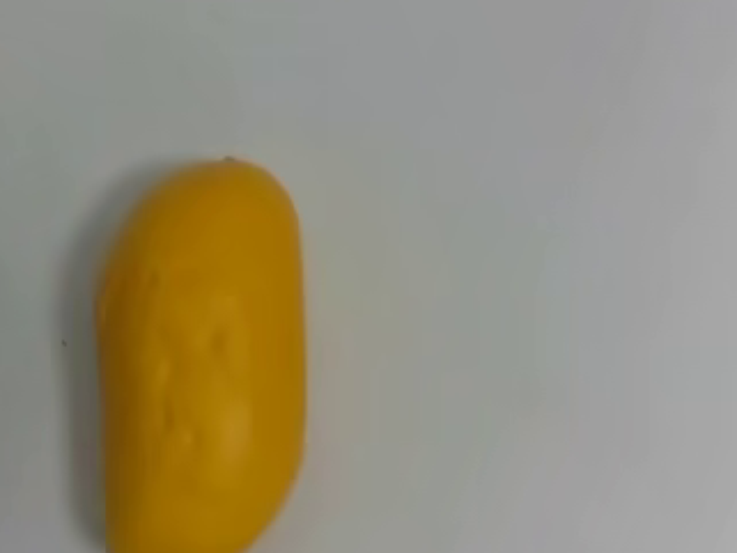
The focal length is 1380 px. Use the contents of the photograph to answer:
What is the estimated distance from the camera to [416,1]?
17.09 inches

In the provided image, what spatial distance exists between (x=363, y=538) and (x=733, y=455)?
0.107 m

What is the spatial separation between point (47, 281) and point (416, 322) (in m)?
0.111

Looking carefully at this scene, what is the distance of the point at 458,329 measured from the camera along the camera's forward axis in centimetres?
41.1

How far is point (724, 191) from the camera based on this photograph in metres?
0.423

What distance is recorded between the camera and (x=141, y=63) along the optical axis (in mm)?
426

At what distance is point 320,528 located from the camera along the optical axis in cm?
39.6

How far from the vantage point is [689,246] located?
0.418 meters

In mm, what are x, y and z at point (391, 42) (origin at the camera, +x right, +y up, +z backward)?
(7, 73, -431)

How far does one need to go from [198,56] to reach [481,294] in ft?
0.375

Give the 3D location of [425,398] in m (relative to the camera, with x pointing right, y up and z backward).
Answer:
(0.017, -0.035, -0.406)

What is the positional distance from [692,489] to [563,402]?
0.042 m

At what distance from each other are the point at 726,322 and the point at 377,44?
133 mm

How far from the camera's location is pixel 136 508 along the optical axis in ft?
1.179

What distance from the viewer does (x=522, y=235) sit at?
41.8 centimetres

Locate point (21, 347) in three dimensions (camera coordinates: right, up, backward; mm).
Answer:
(-103, -21, -404)

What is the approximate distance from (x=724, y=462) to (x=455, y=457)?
0.075m

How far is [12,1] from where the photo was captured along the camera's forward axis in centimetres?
42.9
